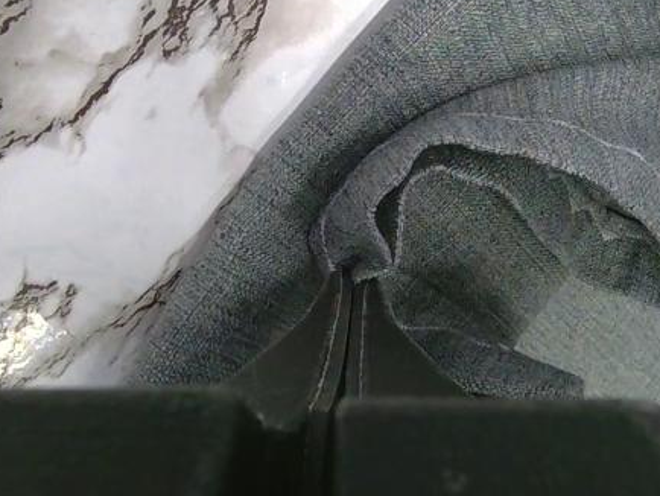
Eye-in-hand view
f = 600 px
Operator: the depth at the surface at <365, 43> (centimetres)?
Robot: 13.8
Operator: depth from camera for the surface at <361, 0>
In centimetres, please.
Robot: 13.6
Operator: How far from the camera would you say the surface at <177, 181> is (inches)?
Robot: 5.3
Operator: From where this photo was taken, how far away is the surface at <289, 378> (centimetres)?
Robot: 8.5
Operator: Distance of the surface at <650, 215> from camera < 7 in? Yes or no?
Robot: yes
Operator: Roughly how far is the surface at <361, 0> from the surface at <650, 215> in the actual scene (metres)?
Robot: 0.085
